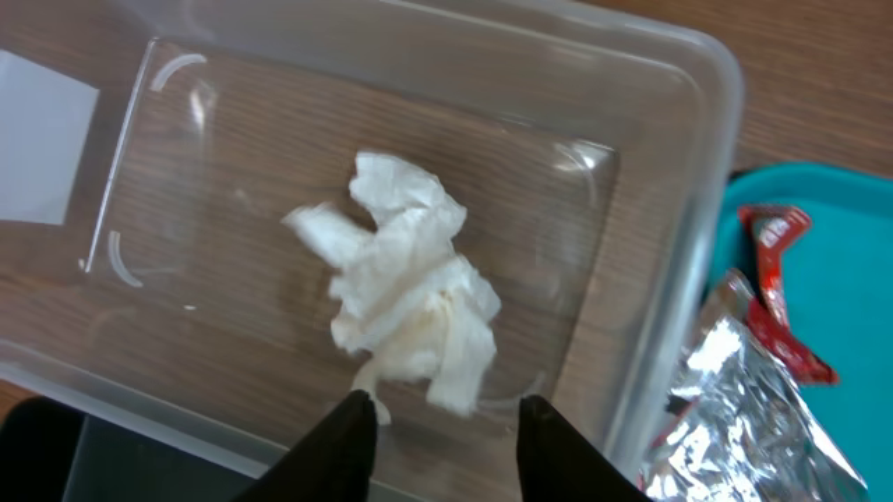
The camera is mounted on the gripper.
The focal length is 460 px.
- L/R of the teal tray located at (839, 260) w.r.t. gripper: Right.
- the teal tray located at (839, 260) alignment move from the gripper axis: 0.19 metres right / 0.03 metres down.
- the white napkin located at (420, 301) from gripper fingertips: 0.11 metres.
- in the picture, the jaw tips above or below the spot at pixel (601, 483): Above.
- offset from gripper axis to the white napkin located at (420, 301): 0.01 metres left / 0.04 metres down.
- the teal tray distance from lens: 0.22 metres.
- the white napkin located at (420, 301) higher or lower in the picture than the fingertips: Higher.
